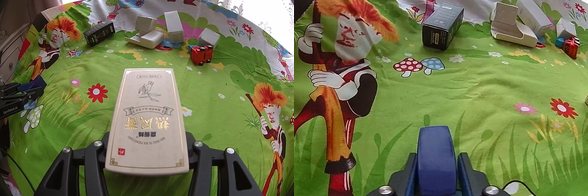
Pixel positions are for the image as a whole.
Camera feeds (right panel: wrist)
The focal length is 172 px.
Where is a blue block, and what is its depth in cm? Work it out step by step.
Location: (436, 159)
Opposite edges: (417, 163), (456, 162)
Span in the image = sqrt((456 - 417)^2 + (163 - 162)^2) = 39 px
Real span ≈ 2.3 cm
Distance = focal length * real span / span in the image = 172 * 2.3 / 39 = 10.1 cm
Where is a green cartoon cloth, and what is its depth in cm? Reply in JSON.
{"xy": [467, 93], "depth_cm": 17.8}
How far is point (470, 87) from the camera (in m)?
0.185
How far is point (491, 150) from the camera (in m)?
0.134
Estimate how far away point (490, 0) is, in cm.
30.8
